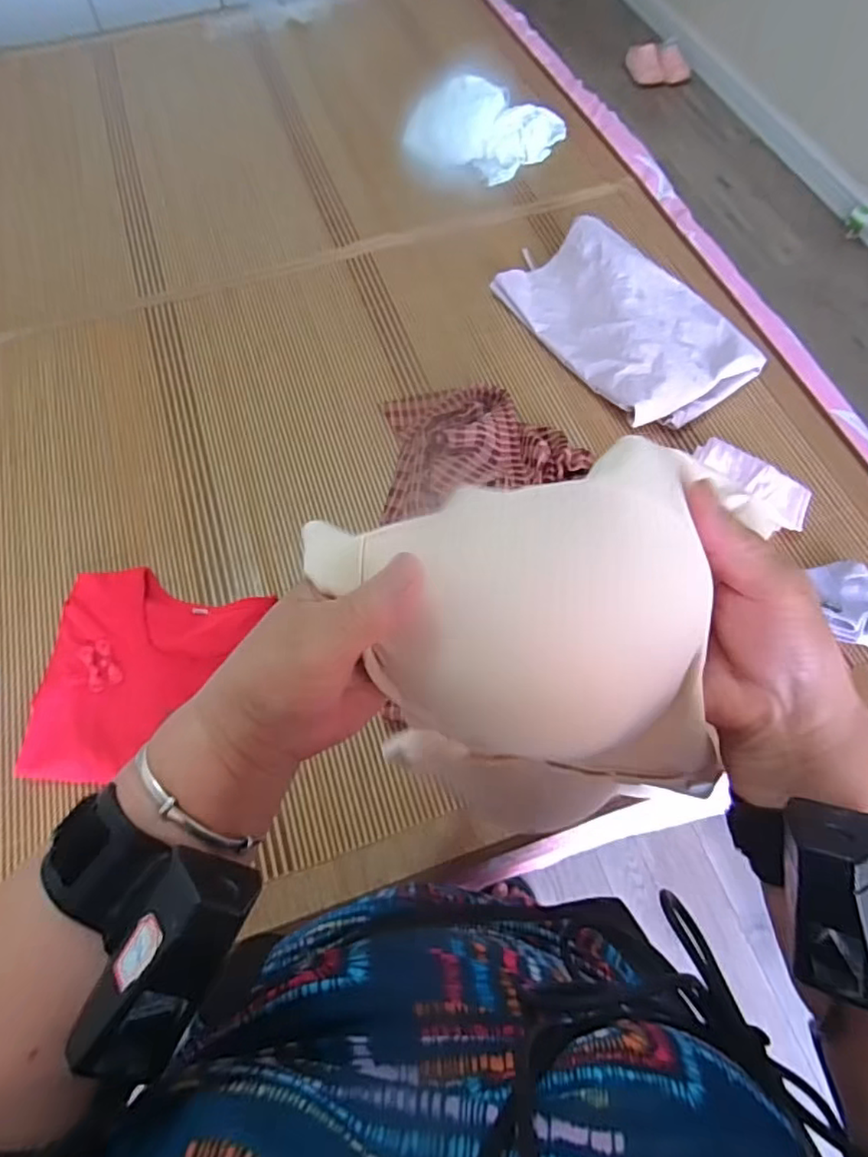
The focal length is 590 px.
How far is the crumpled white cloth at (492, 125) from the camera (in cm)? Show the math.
Edge pixels: (417, 101), (543, 162)
Real span ~ 23.7 cm
Span in the image = sqrt((543 - 417)**2 + (162 - 101)**2) = 140 px
Distance from the camera = focal length * real span / span in the image = 590 * 23.7 / 140 = 99.9 cm
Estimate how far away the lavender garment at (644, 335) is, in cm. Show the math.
Edge pixels: (556, 251), (724, 401)
Real span ~ 31.4 cm
Span in the image = sqrt((724 - 556)**2 + (401 - 251)**2) = 225 px
Distance from the camera = focal length * real span / span in the image = 590 * 31.4 / 225 = 82.3 cm
